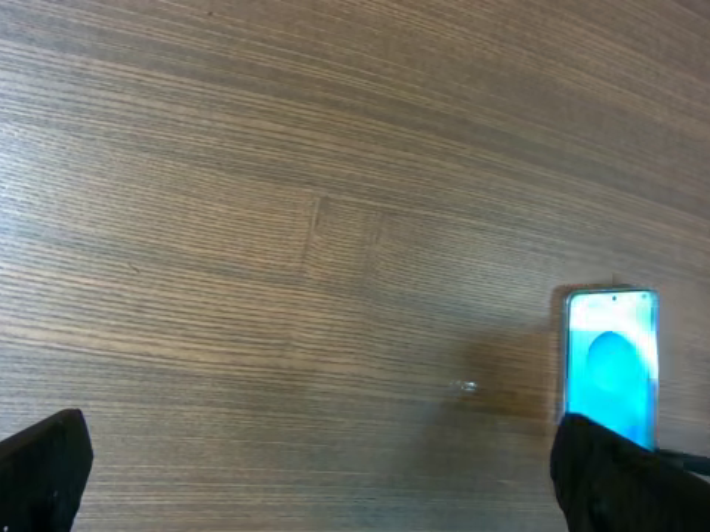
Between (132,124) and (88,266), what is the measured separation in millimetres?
71

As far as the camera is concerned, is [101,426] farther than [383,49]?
No

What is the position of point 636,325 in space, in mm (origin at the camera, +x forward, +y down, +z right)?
(326, 40, 186)

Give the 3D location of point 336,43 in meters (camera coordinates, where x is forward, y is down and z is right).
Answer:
(0.256, -0.119, -0.010)

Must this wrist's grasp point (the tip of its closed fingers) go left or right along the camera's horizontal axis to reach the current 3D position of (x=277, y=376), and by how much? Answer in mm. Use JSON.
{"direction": "left", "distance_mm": 36}

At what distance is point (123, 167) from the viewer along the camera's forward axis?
223 millimetres

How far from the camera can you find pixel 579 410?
319 mm

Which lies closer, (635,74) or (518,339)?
(518,339)

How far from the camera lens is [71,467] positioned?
85 millimetres

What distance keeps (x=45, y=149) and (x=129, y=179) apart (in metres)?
0.04

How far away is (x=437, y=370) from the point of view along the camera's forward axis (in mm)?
287

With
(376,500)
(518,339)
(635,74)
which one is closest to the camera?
(376,500)

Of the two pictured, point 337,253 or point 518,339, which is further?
point 518,339

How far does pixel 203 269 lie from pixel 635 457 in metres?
0.20

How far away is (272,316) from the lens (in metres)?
0.25

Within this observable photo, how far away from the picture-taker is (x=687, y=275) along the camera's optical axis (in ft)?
1.16

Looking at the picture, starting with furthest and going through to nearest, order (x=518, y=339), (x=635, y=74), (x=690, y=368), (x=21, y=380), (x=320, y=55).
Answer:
(x=690, y=368) → (x=635, y=74) → (x=518, y=339) → (x=320, y=55) → (x=21, y=380)

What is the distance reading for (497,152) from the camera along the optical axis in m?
0.29

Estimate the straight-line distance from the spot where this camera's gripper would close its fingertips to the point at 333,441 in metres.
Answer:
0.18

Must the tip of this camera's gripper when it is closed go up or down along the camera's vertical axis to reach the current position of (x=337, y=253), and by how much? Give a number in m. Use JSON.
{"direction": "up", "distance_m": 0.041}

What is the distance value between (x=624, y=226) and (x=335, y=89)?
217mm

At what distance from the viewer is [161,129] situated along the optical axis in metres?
0.23

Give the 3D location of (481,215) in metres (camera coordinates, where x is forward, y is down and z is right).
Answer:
(0.292, -0.031, 0.075)

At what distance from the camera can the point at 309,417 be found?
0.26 metres

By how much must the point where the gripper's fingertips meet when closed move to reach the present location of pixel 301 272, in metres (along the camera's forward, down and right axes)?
(0.161, -0.030, -0.023)

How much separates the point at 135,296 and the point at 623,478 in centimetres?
21.3

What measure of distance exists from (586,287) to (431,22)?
193 millimetres
